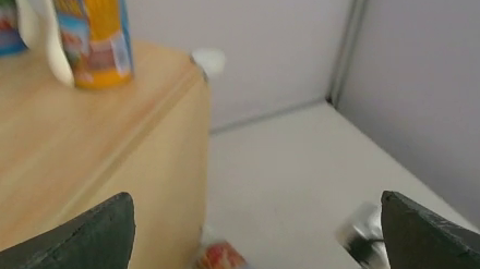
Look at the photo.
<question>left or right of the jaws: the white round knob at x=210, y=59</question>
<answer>left</answer>
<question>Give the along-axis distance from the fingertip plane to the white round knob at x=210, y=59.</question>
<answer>29.7 cm</answer>
